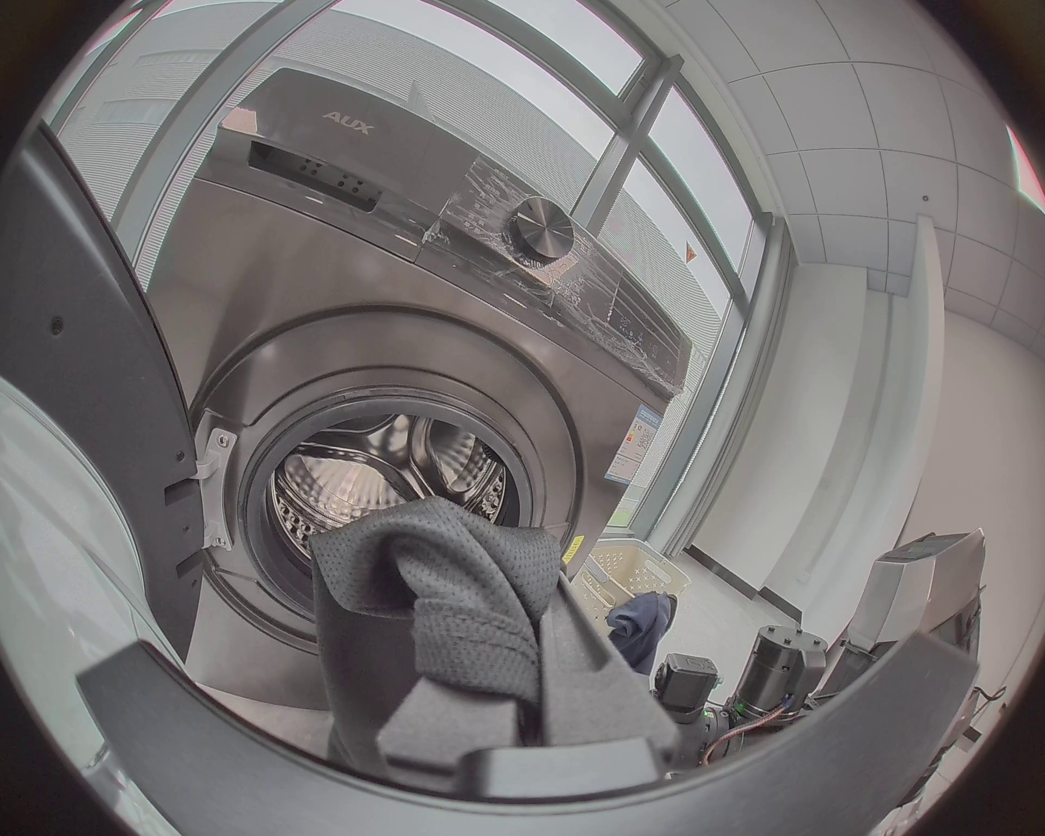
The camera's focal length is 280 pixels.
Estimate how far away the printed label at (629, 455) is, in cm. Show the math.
True size ≈ 11.3 cm
Opposite edges: (617, 481), (652, 410)
Apparent size = √((652 - 617)² + (481 - 410)²) = 79 px
Distance = focal length · true size / apparent size = 280 · 11.3 / 79 = 40.1 cm
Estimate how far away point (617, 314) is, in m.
0.292
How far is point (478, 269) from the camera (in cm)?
21.7
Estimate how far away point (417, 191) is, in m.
0.171
